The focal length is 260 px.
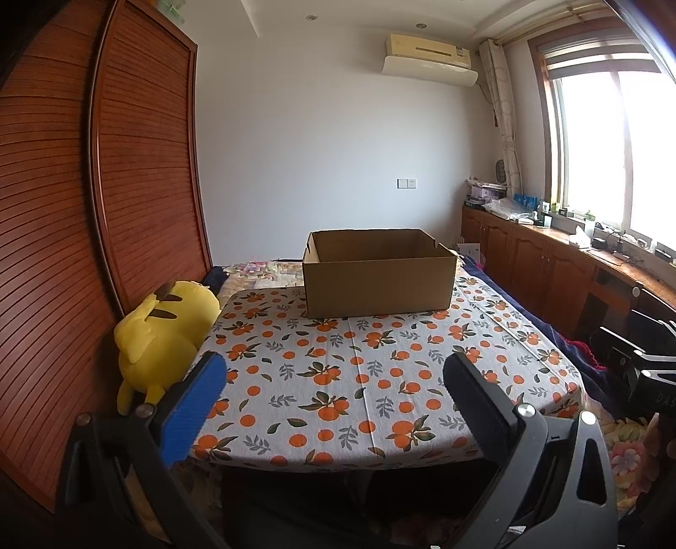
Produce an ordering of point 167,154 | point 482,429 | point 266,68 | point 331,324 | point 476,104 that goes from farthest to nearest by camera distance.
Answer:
point 476,104 → point 266,68 → point 167,154 → point 331,324 → point 482,429

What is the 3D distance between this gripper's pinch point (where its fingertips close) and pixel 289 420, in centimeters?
22.6

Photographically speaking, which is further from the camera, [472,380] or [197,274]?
[197,274]

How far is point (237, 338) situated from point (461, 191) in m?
2.401

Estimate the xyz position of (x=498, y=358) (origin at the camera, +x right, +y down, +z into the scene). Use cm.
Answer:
(27.8, 13.5, 36.8)

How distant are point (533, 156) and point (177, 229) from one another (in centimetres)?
250.5

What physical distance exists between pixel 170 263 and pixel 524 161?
8.451 ft

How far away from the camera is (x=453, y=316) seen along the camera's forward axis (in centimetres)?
50.0

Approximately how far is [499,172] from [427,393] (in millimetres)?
2552

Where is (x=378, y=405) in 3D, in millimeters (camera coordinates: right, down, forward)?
(56, 167, 314)

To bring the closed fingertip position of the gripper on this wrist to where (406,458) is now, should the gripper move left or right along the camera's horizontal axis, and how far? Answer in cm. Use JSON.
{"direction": "right", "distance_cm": 8.3}

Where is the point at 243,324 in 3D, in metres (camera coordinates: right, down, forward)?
(-0.193, 0.090, 0.508)

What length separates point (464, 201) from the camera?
7.270 ft

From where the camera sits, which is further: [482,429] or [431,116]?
[431,116]

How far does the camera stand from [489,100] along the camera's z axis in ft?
5.748

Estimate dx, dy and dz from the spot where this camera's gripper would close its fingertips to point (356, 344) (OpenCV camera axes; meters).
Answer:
(0.035, 0.076, 0.309)

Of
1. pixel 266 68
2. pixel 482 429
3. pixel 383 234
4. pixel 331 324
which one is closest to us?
pixel 482 429

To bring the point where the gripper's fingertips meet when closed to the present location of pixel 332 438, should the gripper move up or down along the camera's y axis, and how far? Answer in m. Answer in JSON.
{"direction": "down", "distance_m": 0.153}

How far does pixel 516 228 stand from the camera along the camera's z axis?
58.96 inches

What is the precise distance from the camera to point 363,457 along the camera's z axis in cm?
24.2

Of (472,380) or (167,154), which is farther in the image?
(167,154)

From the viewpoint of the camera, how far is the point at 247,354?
417 millimetres

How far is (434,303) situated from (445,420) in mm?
282

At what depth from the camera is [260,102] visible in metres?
1.752

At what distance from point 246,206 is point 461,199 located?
1993 millimetres

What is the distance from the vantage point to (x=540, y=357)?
0.346 m

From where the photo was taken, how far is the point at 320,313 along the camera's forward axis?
1.687ft
